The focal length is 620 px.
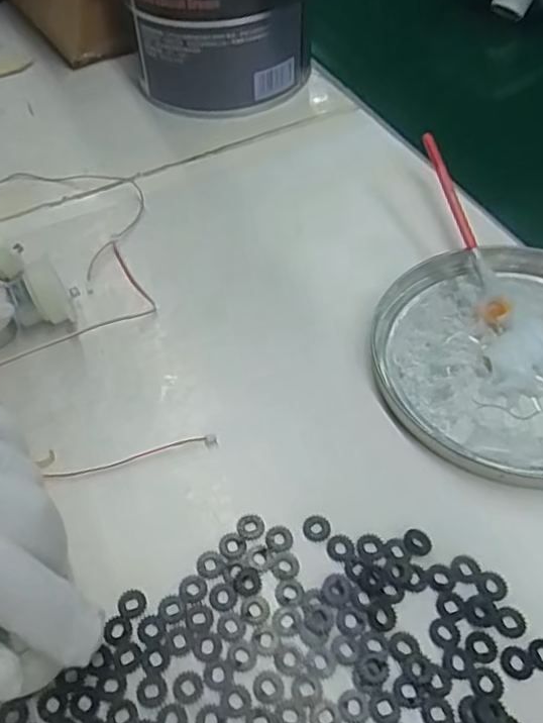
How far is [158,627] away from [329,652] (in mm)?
62

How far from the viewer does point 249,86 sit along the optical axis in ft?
1.39

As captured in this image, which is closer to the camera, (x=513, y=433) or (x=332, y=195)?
(x=513, y=433)

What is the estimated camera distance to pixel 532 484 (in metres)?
0.26

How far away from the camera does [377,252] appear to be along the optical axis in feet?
1.14

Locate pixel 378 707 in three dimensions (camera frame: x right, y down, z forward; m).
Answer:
(0.036, 0.116, 0.207)

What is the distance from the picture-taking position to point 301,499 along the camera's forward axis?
253 mm

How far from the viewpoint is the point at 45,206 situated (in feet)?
1.23

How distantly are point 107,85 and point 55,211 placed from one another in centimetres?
15.2

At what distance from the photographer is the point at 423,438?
273mm

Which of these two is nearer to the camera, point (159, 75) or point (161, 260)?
point (161, 260)

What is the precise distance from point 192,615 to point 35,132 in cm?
36.1

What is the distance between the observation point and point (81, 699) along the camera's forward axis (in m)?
0.21

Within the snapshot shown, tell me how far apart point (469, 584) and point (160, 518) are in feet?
0.40

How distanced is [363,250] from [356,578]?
0.601 feet

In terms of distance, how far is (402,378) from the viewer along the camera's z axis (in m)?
0.29

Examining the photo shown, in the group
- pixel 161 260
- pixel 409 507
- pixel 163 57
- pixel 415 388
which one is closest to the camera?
pixel 409 507

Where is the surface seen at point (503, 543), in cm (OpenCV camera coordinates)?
(8.8, 7.0, 24.2)

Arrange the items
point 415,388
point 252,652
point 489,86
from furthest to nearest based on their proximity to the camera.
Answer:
point 489,86 > point 415,388 > point 252,652

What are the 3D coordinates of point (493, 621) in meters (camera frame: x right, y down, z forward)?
(0.078, 0.093, 0.224)

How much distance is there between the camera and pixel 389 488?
0.26m

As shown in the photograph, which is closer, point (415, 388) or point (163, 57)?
point (415, 388)
